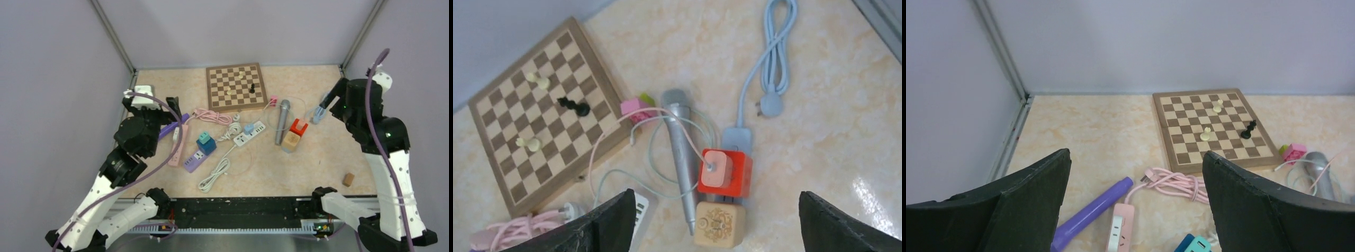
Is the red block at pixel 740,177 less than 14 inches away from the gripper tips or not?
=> Yep
